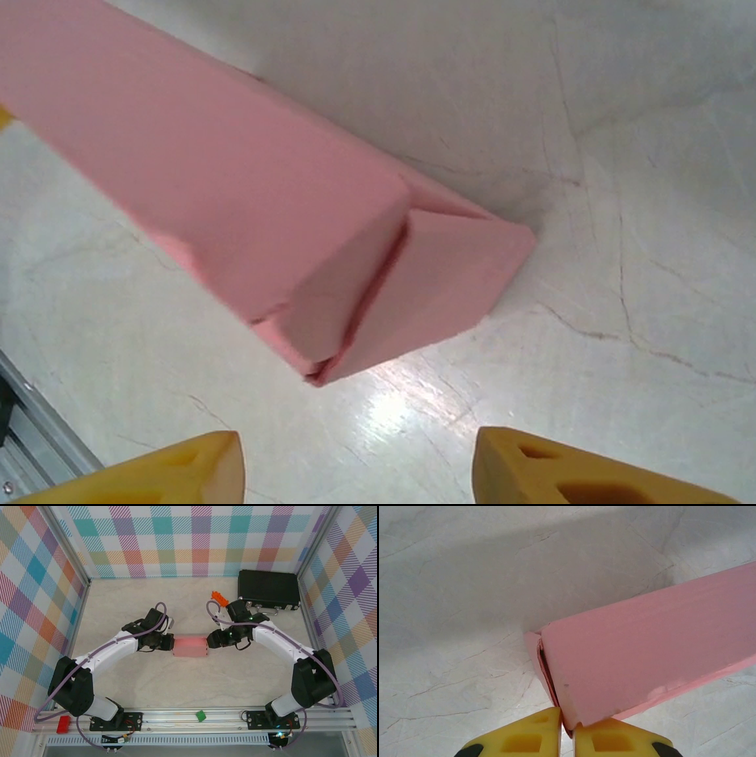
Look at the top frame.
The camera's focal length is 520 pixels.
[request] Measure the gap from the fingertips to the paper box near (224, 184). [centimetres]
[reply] 5.8 cm.
